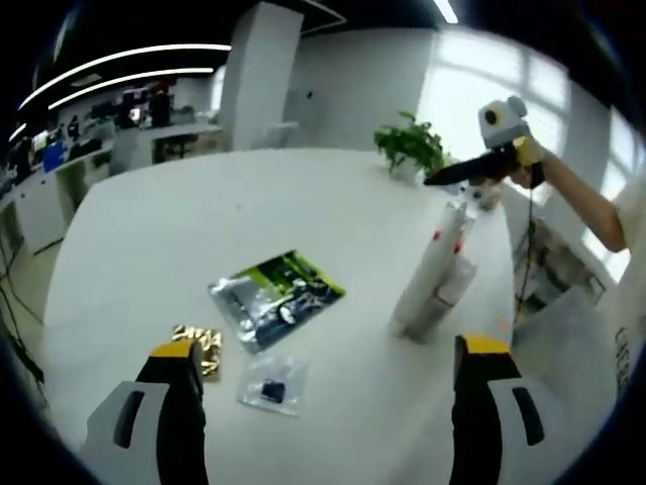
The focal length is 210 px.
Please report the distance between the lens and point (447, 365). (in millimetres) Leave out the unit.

217

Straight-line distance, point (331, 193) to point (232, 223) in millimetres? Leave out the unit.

322

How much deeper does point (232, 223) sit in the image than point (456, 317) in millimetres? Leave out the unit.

103

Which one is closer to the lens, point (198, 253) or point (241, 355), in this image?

point (241, 355)

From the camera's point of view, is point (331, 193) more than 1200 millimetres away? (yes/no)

No

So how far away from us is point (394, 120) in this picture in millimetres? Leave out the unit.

2243

